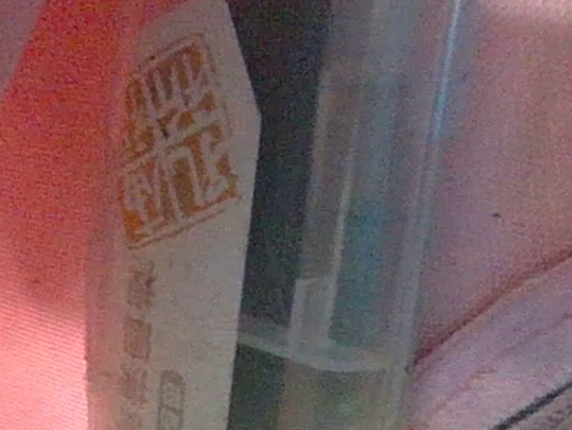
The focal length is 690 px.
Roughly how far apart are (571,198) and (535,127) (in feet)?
0.035

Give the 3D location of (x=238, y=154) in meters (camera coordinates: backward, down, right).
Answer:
(-0.097, -0.008, -0.007)

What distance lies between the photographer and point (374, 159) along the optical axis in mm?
96

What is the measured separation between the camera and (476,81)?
0.099 meters

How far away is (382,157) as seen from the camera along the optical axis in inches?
3.79

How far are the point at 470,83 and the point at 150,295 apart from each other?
54 millimetres

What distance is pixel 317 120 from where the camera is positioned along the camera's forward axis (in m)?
0.095

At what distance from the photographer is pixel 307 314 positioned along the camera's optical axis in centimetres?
9.5

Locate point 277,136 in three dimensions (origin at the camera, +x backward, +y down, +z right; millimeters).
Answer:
(-96, -11, -1)

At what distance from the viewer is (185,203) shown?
0.099 m

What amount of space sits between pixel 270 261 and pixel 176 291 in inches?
0.57

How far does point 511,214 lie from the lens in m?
0.100

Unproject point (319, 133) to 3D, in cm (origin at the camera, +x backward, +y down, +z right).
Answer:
(-9.5, -1.1, 0.4)

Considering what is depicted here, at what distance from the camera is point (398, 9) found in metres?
0.095

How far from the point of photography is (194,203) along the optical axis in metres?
0.099

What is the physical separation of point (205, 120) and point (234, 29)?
1.3 centimetres

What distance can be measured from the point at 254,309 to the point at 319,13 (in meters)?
0.041
